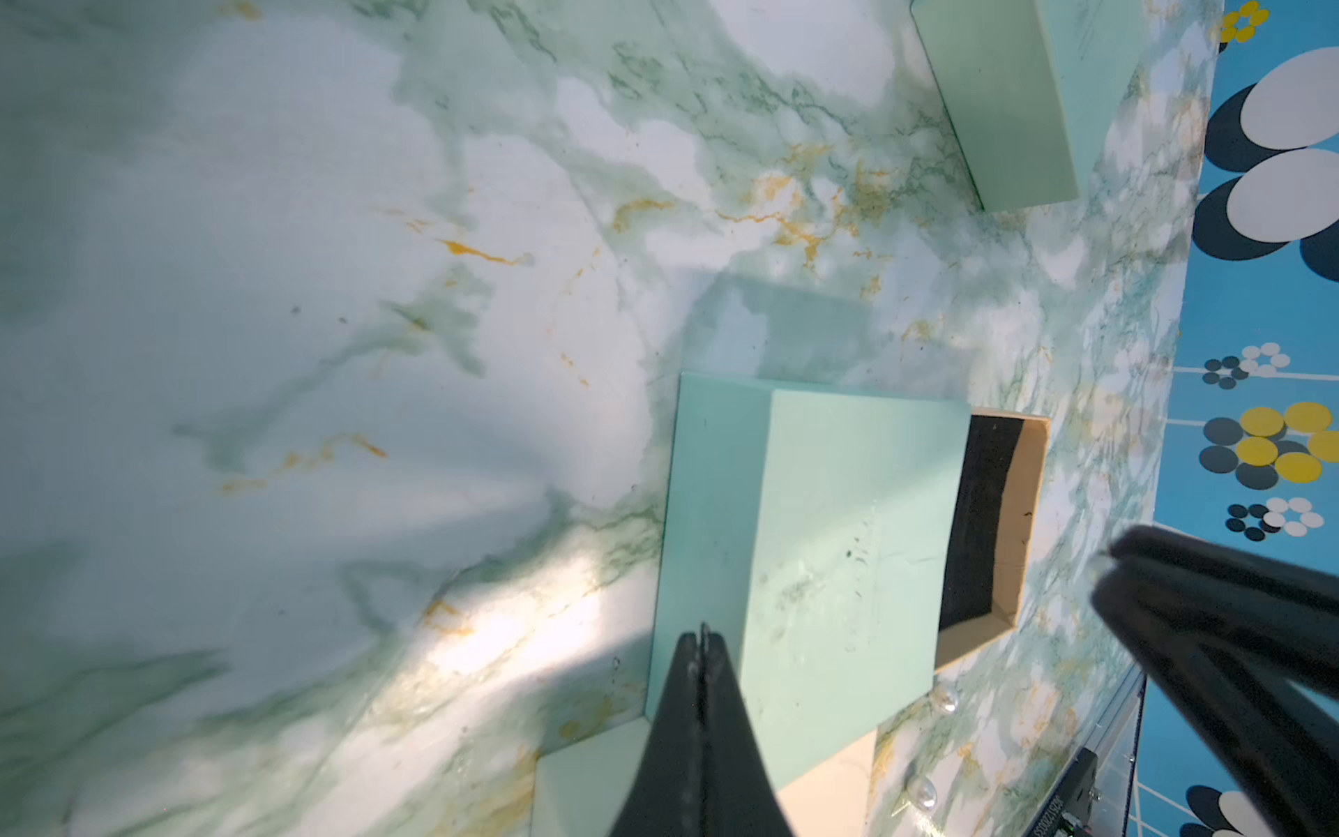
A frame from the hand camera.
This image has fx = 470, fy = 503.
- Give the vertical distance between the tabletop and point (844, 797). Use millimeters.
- About 35 mm.
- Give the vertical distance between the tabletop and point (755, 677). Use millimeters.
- About 34 mm.
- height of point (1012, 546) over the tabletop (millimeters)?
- About 26 mm.
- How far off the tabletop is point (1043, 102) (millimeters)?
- About 32 mm.
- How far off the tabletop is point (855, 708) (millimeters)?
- About 35 mm.
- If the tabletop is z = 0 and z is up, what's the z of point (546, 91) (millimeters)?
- About 0 mm.
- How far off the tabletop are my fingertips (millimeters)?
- About 35 mm.
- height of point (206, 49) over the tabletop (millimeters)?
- About 0 mm.
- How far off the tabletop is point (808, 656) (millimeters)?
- About 35 mm.
